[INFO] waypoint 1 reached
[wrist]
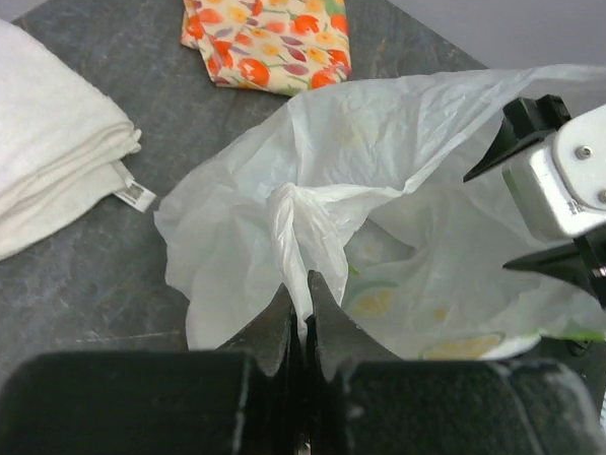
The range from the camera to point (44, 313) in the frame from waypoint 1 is 15 inches.
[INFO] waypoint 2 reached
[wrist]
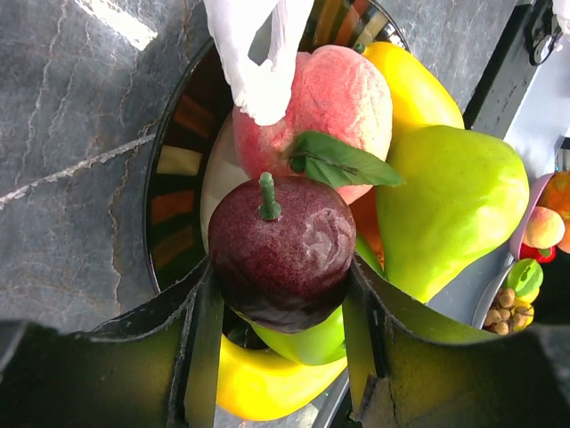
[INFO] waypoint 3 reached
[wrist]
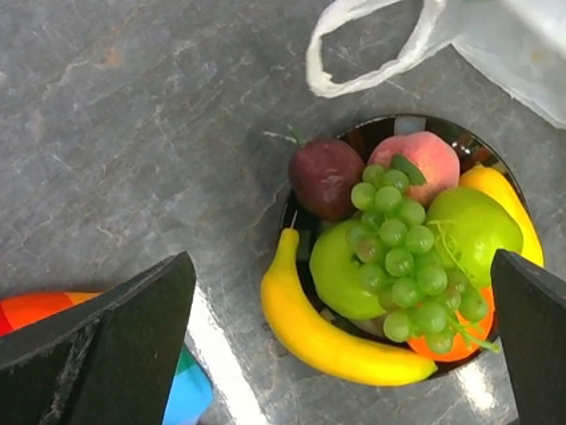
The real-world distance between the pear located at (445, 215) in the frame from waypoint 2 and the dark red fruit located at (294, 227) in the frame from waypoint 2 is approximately 3 inches.
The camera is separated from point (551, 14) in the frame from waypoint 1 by 23 inches.
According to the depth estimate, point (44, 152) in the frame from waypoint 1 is 15 inches from the camera.
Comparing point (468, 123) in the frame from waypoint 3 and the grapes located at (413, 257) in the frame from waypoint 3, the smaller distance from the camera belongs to the grapes located at (413, 257) in the frame from waypoint 3.
